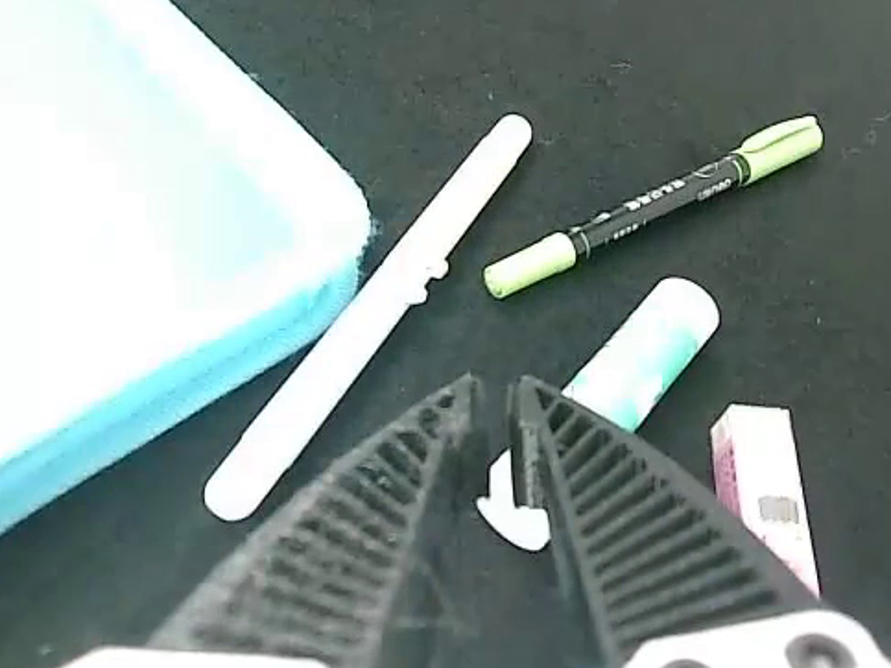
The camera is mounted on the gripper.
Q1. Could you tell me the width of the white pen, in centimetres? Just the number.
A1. 1.2

